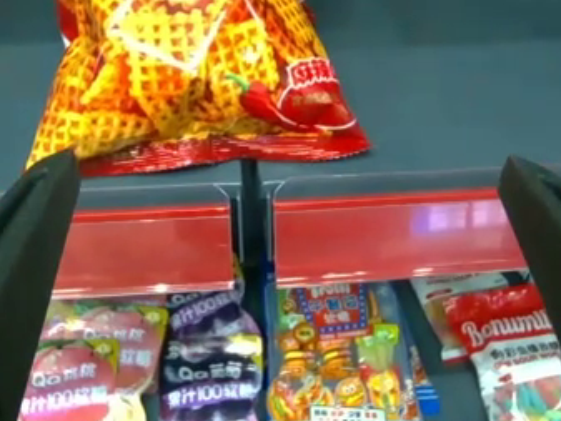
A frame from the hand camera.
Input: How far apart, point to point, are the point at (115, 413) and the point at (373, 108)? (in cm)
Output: 40.8
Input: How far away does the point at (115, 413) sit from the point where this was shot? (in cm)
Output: 52.9
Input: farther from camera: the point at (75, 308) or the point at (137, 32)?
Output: point at (75, 308)
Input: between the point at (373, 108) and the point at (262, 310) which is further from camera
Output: point at (262, 310)
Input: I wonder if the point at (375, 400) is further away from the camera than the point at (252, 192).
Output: Yes
